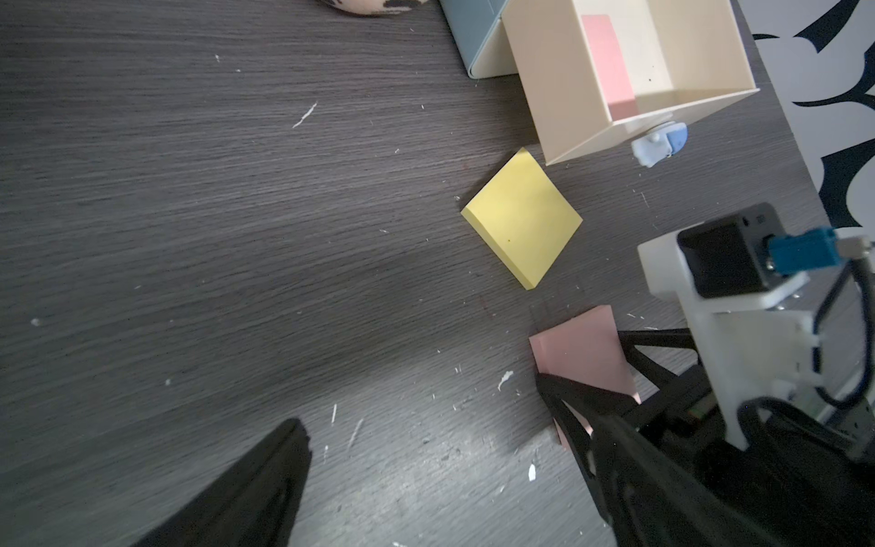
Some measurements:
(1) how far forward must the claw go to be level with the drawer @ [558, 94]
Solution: Around 13.9 cm forward.
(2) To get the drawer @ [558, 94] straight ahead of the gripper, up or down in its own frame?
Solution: It's up.
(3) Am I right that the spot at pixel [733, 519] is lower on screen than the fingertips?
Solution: Yes.
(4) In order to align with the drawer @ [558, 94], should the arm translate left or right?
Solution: I'm going with right.
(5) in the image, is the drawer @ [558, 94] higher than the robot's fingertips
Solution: Yes.
